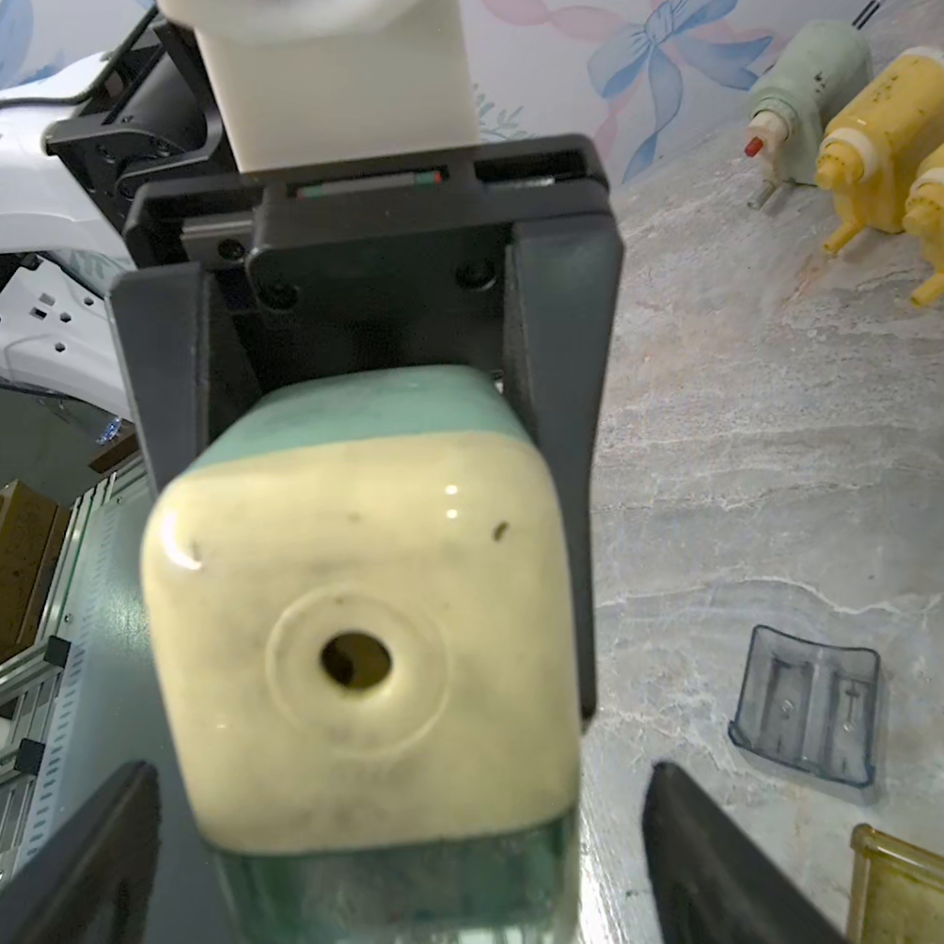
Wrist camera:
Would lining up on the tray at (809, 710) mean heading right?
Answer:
yes
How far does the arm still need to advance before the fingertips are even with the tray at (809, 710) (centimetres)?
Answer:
16.7 cm
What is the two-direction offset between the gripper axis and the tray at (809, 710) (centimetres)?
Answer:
20.0 cm right, then 17.1 cm down
